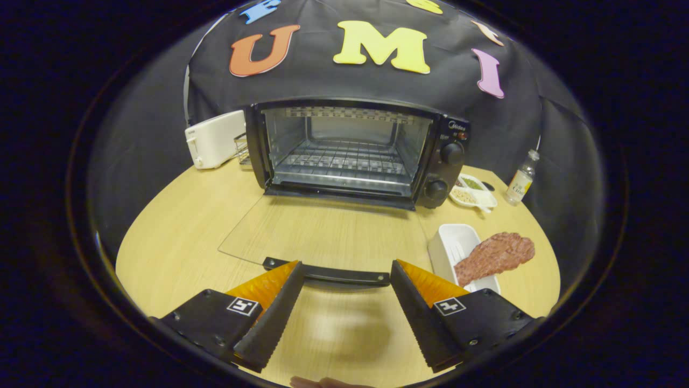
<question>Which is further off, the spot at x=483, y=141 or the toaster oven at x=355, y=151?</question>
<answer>The spot at x=483, y=141.</answer>
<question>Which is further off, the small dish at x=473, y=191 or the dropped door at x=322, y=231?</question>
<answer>The small dish.</answer>
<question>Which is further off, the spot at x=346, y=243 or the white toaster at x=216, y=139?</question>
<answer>The white toaster at x=216, y=139.</answer>
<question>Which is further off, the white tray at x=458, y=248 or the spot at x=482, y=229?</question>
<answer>The spot at x=482, y=229.</answer>
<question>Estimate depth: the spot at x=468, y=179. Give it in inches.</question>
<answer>About 16.2 in.</answer>
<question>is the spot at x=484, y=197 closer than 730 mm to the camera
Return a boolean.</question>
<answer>True</answer>
